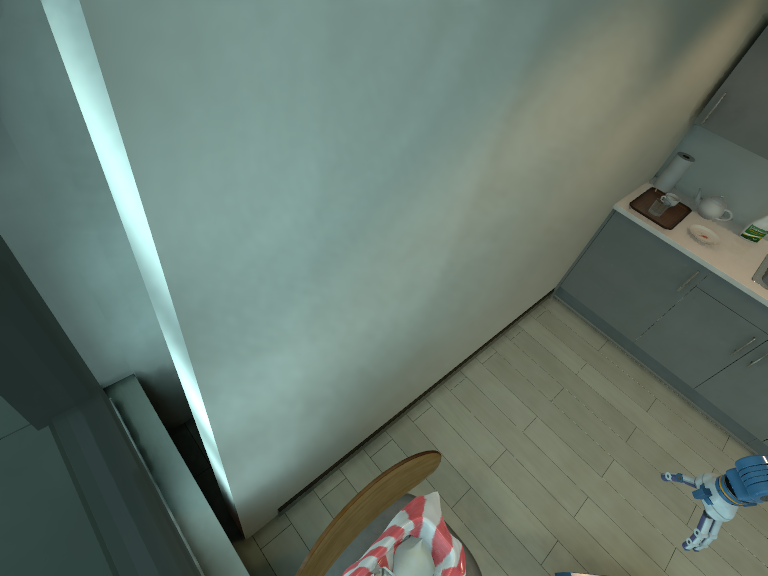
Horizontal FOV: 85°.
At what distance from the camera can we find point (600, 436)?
249.5cm

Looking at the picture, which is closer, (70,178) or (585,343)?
(70,178)

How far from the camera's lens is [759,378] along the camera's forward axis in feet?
7.76

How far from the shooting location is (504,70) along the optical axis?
79.9cm

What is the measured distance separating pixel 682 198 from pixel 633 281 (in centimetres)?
64.0

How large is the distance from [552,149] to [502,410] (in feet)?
5.59

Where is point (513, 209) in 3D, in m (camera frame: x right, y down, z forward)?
(0.419, -0.254, 1.357)

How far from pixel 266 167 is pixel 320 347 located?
58.0 cm

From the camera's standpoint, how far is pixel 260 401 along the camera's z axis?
102.8 cm

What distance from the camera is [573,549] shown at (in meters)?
2.06

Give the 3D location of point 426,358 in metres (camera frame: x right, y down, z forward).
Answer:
(0.191, 0.317, 1.885)

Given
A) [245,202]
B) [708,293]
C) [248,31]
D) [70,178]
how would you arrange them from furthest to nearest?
[708,293] → [70,178] → [245,202] → [248,31]

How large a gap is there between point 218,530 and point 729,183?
3.24m

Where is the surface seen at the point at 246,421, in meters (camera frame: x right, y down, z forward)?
(-0.344, 0.334, 1.048)

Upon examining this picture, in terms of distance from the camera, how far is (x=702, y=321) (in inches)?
96.92

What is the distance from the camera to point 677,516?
2258mm

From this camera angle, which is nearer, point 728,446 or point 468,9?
point 468,9

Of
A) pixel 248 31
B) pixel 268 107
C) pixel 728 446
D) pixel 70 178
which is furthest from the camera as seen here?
pixel 728 446

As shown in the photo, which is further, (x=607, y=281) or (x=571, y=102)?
(x=607, y=281)

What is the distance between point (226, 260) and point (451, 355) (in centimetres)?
173.7

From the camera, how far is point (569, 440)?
96.09 inches

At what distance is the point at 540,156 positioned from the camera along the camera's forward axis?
121.3 cm

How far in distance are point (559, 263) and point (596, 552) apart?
5.083 ft
